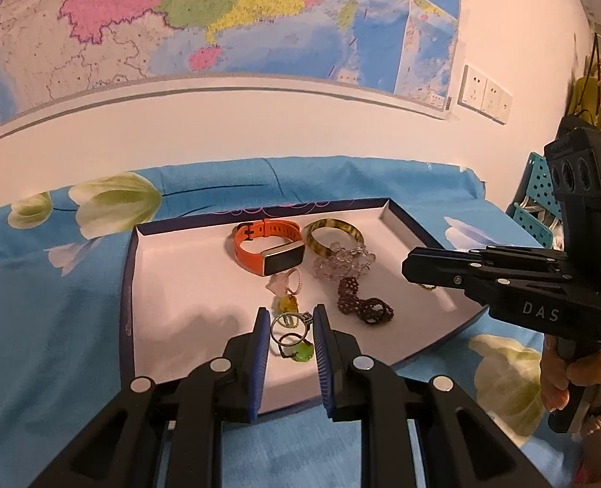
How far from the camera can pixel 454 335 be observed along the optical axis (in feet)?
0.631

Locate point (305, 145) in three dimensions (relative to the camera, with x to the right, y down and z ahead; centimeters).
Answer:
(0.8, -13.6, 34.7)

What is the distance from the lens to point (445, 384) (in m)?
0.065

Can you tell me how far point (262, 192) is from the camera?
331 millimetres

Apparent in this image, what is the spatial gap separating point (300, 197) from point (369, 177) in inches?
4.73

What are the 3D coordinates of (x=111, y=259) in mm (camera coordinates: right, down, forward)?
(-181, 14, 206)

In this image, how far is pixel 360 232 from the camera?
28.7 centimetres

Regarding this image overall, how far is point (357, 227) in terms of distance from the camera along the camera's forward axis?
12.11 inches

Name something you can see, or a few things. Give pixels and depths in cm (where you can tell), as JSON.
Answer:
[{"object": "green stone", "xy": [297, 349], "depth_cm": 17.2}, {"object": "pink-and-amber charm", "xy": [284, 292], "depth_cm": 21.4}, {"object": "thin metal ring", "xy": [289, 322]}, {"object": "orange watch band", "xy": [266, 249]}, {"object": "dark brown beaded bracelet", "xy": [362, 302]}, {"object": "mottled green bangle", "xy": [332, 236]}]

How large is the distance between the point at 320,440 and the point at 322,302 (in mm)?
112

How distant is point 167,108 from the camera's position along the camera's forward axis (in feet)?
0.802

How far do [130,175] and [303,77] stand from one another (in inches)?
9.60

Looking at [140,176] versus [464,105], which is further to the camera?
[464,105]

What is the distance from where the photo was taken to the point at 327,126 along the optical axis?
1.121 ft

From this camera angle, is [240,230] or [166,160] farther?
[166,160]

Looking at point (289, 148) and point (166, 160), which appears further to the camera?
point (289, 148)

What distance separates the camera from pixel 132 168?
0.869ft

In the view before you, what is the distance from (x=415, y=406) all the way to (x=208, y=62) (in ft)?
1.086
